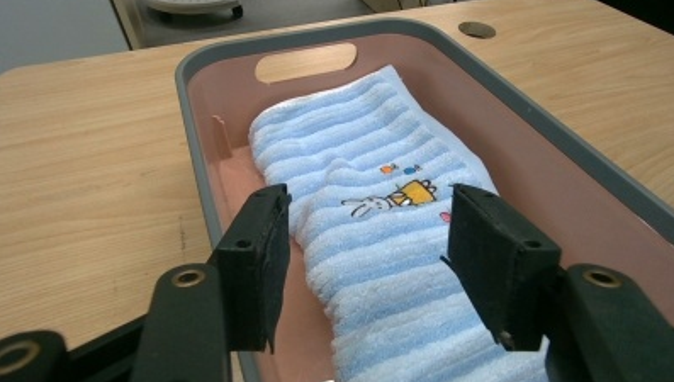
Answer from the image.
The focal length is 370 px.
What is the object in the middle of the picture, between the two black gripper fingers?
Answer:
It is a light blue towel with a ribbed texture and an embroidered rabbit.
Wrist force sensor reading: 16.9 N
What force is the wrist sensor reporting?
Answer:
The wrist force sensor is reporting 16.9 N.
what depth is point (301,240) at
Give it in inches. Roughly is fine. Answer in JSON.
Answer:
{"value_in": 8}
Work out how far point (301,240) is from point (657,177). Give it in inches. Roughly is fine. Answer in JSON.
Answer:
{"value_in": 12}
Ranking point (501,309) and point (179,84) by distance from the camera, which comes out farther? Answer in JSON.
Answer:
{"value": "point (179,84)"}
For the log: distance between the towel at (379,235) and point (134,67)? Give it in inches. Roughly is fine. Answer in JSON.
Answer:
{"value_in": 14}
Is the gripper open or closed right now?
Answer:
The gripper is open, with a wide gap between its fingers.
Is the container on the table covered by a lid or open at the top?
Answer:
The container is open at the top, with no lid on it.
